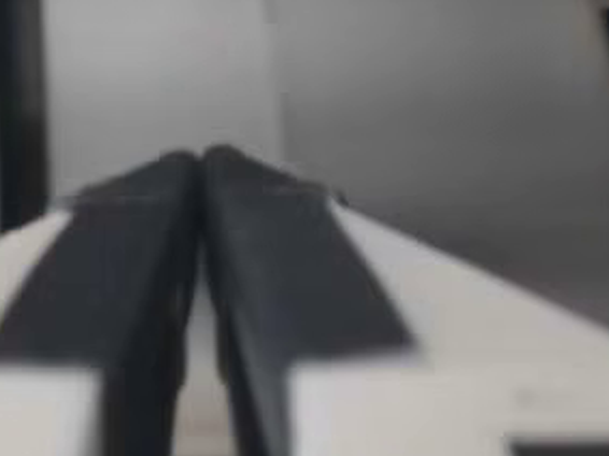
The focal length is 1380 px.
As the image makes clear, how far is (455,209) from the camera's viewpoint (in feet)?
0.606

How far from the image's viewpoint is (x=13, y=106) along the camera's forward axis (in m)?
0.173

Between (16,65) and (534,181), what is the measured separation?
0.233 feet

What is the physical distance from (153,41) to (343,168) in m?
0.030

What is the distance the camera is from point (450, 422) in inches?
2.55

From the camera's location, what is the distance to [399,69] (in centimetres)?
18.7

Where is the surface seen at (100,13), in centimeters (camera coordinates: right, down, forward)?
(-2.7, -2.8, 17.8)

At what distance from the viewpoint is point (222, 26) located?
180 mm

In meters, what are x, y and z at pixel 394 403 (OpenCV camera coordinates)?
(0.004, 0.008, 0.066)

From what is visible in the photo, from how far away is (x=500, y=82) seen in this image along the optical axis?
189mm

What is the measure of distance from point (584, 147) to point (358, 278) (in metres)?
0.112

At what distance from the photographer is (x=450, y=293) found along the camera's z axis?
0.271 ft

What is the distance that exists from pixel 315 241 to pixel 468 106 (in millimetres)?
99

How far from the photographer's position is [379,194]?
0.182 metres

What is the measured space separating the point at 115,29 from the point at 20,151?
2.1 centimetres

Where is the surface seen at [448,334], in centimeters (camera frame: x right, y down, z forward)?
(0.8, 0.6, 7.6)

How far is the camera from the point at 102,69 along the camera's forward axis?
174 mm
